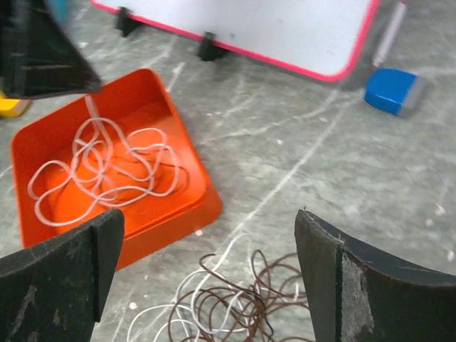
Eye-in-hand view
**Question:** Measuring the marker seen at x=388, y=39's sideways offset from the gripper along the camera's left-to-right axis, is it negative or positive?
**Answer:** positive

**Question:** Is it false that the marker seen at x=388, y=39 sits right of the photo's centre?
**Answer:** no

